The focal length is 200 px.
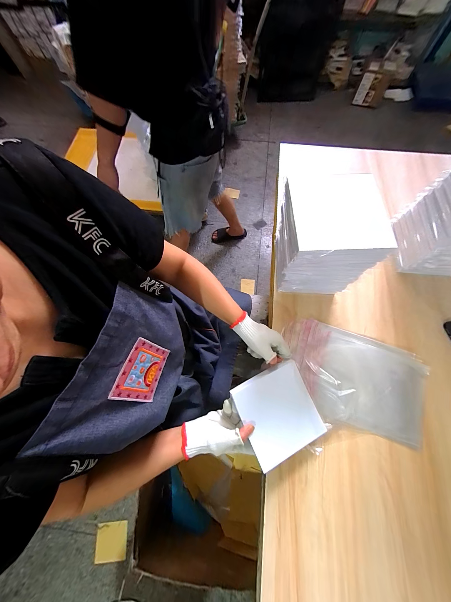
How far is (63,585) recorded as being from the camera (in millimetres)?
905

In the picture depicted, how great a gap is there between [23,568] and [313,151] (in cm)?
217.1

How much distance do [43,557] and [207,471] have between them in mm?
880

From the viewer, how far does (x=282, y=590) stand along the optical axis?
0.355 metres

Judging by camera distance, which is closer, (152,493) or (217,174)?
(152,493)

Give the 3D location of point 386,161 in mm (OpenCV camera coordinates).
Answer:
(560, -484, 694)

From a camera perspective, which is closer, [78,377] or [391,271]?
[78,377]

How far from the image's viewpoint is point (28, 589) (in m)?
0.888

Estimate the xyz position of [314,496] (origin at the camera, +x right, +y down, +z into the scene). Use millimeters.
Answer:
(175, 385, 392)

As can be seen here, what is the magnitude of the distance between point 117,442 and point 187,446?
6.06 inches

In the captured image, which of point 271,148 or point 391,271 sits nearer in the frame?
point 391,271

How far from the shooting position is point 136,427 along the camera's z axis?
0.892ft

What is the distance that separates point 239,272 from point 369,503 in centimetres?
123.3

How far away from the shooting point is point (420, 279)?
20.90 inches

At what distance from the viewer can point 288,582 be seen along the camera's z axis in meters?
0.357

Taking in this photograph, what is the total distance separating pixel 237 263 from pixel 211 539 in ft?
4.481

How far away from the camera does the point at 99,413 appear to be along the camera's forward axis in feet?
0.787

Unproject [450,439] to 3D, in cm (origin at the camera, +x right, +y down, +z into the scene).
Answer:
(47.3, 29.1, 42.0)

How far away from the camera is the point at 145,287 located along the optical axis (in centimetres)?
28.6

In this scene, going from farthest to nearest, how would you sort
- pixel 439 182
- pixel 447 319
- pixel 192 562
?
pixel 192 562
pixel 447 319
pixel 439 182

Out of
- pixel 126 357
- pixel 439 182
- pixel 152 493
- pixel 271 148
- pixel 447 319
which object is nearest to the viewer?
pixel 126 357

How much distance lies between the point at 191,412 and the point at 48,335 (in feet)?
1.165

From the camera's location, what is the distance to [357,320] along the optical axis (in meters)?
0.505
